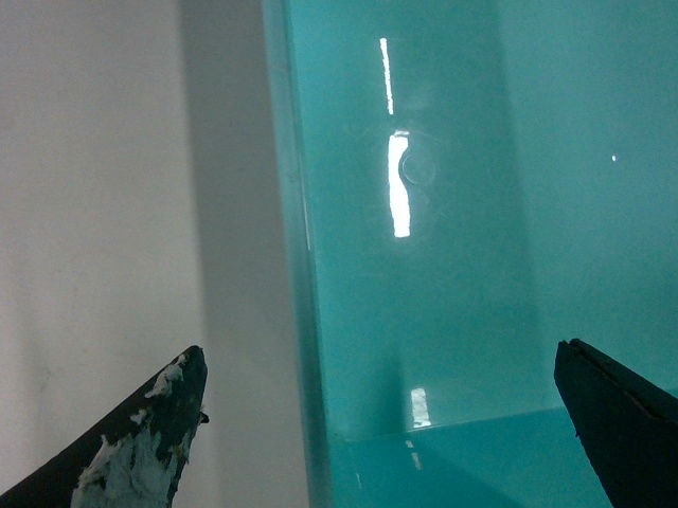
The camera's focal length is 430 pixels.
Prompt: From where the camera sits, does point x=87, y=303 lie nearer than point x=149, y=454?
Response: No.

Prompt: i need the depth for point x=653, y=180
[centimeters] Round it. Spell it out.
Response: Nineteen centimetres.

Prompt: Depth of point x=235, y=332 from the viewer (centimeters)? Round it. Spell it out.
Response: Seventeen centimetres.

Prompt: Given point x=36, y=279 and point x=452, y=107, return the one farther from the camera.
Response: Point x=452, y=107.

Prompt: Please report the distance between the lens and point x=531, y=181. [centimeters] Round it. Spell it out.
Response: Nineteen centimetres.

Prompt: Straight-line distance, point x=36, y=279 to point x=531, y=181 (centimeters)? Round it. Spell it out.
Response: Twenty centimetres.

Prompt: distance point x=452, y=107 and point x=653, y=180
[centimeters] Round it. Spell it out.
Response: Ten centimetres.

